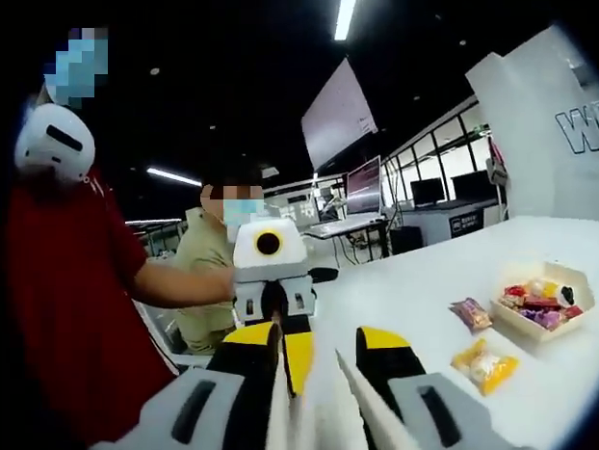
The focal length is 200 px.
Need to know the nearer one: pixel (396,230) or pixel (150,221). -> pixel (396,230)
Let me know the depth of pixel (476,226). [mm] Leave out the unit. -> 1623
How far off is pixel (347,103) from whoever took this picture (mm)? Leave out the unit. -> 677
Estimate the camera's range to pixel (471,335). [mm] Leave out the unit. -> 161
Pixel (240,260): less than 100 mm from camera? Yes or no? -> No
